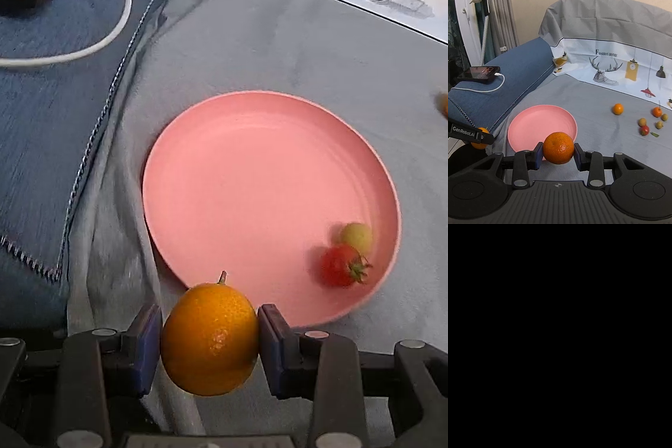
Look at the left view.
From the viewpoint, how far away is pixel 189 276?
292 mm

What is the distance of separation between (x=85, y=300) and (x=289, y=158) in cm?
19.8

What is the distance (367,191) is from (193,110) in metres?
0.158

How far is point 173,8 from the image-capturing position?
1.401 ft

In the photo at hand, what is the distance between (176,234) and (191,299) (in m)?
0.170

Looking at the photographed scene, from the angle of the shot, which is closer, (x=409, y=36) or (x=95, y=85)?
(x=95, y=85)

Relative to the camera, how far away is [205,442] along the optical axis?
0.062 meters

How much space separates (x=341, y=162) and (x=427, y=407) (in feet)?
1.030

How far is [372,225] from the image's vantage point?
1.120 ft

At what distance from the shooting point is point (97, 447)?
6.0cm

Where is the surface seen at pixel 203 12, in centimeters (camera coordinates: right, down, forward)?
(-2.1, -21.7, 41.6)

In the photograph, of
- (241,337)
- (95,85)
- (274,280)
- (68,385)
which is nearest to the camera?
(68,385)

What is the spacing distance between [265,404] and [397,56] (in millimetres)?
407

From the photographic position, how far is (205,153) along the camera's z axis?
347 mm

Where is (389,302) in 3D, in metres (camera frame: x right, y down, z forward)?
(0.130, 0.063, 0.328)

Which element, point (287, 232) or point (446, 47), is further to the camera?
point (446, 47)

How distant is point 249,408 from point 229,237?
4.91 inches

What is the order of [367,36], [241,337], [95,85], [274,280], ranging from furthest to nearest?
1. [367,36]
2. [274,280]
3. [95,85]
4. [241,337]

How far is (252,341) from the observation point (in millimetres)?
136

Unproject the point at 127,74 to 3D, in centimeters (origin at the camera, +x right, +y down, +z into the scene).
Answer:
(-8.1, -12.5, 34.9)

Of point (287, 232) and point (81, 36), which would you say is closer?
point (81, 36)

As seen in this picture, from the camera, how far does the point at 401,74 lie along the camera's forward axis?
1.482 ft

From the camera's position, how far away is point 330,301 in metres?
0.309
